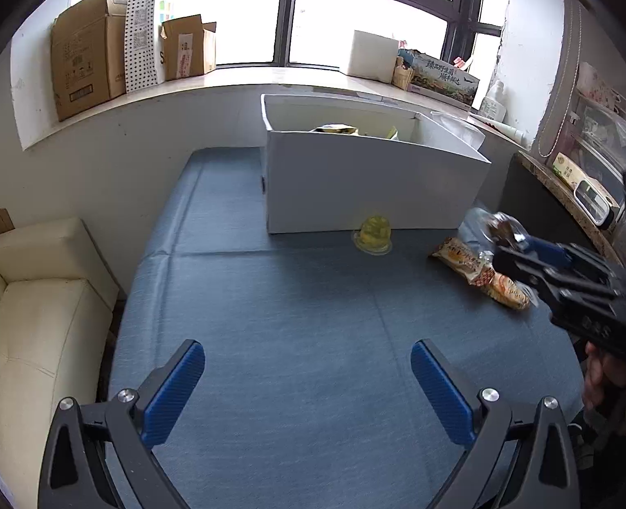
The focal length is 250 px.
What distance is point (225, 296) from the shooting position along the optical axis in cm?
21.9

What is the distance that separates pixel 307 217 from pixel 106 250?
678mm

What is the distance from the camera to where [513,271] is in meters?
0.135

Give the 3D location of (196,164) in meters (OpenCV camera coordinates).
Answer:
(-0.207, -0.164, 0.395)

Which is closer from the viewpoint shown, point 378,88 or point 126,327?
point 126,327

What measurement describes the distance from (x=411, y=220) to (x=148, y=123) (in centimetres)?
50.8

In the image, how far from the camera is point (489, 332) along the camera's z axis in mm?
219

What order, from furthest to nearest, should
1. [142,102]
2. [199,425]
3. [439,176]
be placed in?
[142,102], [439,176], [199,425]

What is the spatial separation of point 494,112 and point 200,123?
2.876ft

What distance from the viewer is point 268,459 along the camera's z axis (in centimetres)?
12.8

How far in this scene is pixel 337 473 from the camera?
0.125 m

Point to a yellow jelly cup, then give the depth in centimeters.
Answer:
[373, 235], 27.7 centimeters

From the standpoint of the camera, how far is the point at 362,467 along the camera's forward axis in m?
0.129

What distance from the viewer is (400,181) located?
25.8 centimetres

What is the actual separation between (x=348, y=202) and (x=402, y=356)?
0.167 meters

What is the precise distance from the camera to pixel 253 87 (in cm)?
37.9

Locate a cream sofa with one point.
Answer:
(36, 313)

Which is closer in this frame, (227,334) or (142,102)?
(227,334)

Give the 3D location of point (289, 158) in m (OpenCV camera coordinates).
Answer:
(-0.021, -0.088, 0.218)
